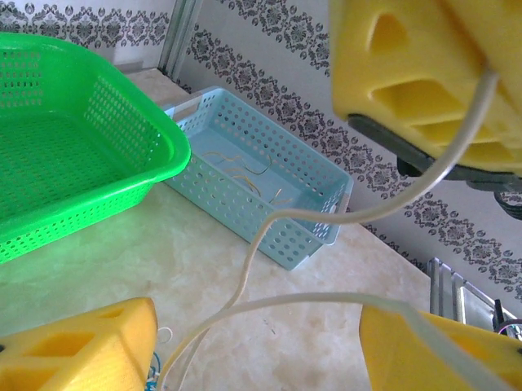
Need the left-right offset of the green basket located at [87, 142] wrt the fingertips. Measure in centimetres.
Left by 24 centimetres
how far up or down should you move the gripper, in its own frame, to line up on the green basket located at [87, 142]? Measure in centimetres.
Down by 5 centimetres
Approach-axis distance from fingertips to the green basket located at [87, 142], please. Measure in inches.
14 inches
